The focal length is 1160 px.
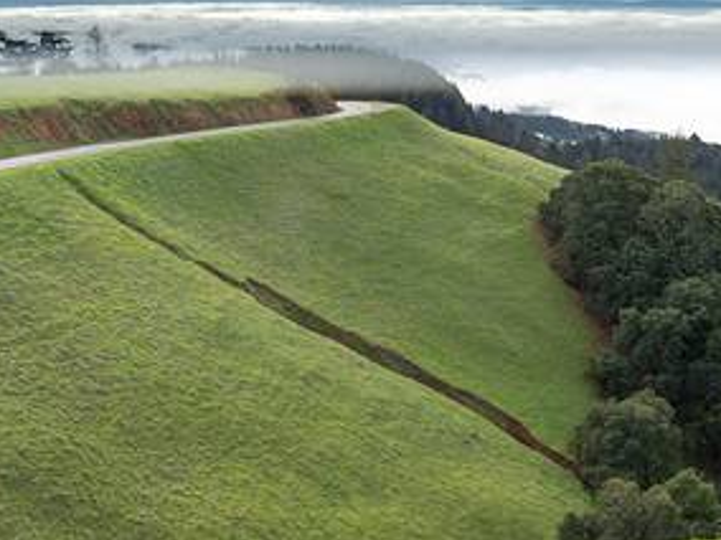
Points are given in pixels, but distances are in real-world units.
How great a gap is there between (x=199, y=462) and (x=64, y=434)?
599cm

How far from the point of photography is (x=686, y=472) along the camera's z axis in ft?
187

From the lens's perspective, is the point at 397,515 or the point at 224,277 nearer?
the point at 397,515

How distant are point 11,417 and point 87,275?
1704 cm

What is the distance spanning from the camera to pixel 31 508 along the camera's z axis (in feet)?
148

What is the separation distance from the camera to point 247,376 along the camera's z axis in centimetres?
6155

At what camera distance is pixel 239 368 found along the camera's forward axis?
62080mm

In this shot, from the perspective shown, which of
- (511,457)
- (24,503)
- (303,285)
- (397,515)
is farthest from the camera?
(303,285)

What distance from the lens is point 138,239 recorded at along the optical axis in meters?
73.7

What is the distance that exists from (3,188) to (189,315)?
15472 mm

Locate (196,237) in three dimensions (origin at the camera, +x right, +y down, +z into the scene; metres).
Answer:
(-11.03, -2.25, 80.14)

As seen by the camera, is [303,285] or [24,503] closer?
[24,503]

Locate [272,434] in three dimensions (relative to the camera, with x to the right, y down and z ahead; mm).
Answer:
(-4173, 7990, 56930)

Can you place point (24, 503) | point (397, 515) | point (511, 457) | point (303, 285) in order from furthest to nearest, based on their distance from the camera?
point (303, 285)
point (511, 457)
point (397, 515)
point (24, 503)

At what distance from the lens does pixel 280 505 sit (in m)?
51.3

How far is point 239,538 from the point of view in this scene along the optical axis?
4774 centimetres

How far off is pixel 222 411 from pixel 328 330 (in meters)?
18.1

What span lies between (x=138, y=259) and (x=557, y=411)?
27940 mm

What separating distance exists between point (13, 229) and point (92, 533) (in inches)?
1094

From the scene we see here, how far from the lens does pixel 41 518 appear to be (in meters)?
44.9

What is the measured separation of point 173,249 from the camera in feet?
249

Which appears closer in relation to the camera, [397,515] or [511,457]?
[397,515]

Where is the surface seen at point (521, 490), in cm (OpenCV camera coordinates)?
(850, 1161, 6071)
